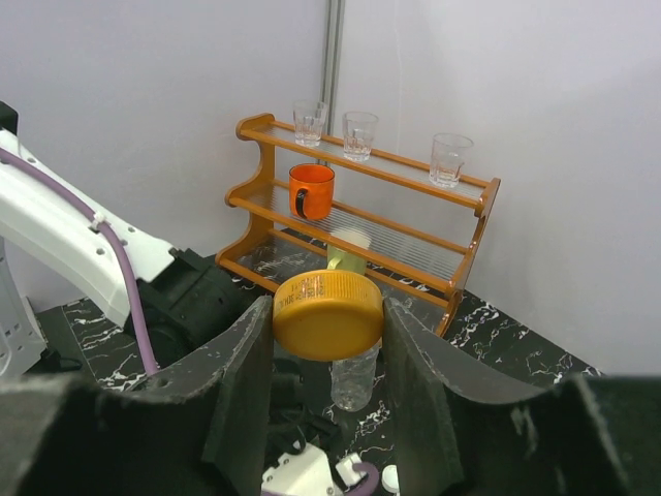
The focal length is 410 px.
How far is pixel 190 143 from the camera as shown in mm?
843

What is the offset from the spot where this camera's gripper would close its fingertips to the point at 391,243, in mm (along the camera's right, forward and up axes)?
(110, 618, 37)

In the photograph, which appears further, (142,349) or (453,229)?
(453,229)

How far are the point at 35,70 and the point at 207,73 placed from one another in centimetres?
28.4

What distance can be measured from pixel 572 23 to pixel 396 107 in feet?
1.194

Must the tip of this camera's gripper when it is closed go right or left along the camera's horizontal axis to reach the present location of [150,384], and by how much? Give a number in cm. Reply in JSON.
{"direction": "left", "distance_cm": 3.2}

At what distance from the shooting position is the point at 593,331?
28.78 inches

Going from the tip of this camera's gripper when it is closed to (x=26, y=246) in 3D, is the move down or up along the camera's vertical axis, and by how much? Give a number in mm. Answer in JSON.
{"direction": "up", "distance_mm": 24}

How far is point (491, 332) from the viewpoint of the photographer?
805 millimetres

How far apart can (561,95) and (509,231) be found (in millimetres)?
258

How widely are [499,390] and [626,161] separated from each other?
0.703 metres

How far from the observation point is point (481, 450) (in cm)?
5.5

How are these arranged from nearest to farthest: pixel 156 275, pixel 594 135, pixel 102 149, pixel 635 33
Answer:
pixel 156 275
pixel 635 33
pixel 594 135
pixel 102 149

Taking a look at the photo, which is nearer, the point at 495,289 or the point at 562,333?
the point at 562,333

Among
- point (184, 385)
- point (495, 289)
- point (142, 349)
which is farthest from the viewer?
point (495, 289)

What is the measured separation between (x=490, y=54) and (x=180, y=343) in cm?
69.5

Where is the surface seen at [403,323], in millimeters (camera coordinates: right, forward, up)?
(19, 114, -20)

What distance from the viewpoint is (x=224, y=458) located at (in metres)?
0.080

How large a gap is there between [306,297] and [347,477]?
0.881ft

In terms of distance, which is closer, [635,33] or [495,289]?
[635,33]

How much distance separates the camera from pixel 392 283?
2.865ft

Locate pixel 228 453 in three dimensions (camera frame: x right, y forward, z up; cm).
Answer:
(-2.2, 8.2, -4.1)

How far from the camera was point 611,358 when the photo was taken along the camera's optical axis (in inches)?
28.44

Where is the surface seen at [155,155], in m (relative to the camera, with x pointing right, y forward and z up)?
(-0.359, 0.805, 0.194)

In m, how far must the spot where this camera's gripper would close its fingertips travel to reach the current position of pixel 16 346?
0.512

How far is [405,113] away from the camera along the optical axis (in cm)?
87.3

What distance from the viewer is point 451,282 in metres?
0.647
